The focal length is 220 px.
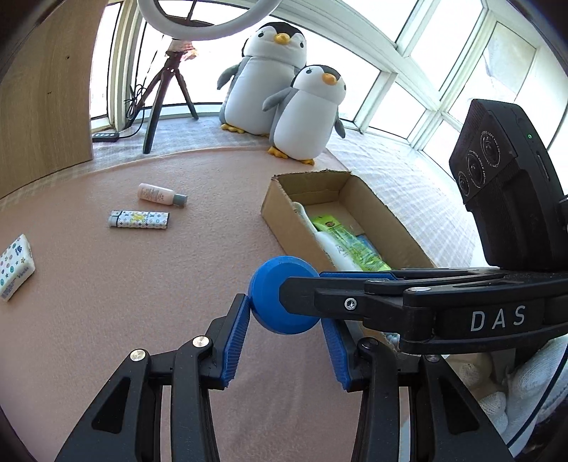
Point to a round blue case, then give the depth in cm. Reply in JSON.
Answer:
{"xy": [269, 284], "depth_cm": 12.4}

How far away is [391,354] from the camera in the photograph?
0.068 metres

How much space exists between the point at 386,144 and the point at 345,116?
0.883ft

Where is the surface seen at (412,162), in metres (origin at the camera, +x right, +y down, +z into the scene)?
(0.639, -0.399, 0.914)

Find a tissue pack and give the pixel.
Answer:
(14, 267)

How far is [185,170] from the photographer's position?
0.313m

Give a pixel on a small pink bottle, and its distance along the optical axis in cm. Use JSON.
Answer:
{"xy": [162, 195], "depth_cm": 24.7}

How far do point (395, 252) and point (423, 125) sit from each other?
139.0 centimetres

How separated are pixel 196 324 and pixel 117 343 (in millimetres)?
85

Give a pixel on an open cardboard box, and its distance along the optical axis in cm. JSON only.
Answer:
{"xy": [284, 213], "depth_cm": 25.5}

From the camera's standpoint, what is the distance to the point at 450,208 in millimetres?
743

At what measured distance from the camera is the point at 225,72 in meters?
0.372

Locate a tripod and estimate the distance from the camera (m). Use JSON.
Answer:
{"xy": [163, 87], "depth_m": 0.272}

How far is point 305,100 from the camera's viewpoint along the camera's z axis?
13.41 inches

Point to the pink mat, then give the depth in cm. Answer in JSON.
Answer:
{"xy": [141, 284], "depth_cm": 18.8}

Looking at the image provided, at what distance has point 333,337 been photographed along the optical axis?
8.8cm

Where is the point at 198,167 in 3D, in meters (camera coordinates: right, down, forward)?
(-0.143, -0.123, 0.328)

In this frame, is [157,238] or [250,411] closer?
[250,411]

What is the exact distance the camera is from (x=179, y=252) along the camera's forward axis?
22.7cm

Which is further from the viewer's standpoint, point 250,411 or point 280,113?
point 280,113

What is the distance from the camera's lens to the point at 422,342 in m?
0.048

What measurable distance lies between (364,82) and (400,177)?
1.414ft

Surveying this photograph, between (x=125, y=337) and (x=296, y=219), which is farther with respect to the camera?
(x=296, y=219)
